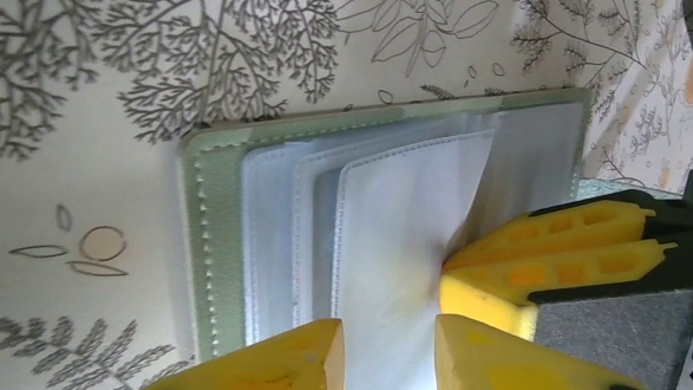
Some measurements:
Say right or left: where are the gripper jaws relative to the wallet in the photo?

right

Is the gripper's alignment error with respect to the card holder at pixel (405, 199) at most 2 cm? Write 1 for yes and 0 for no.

1

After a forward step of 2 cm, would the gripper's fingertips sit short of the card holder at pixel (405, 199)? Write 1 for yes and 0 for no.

1

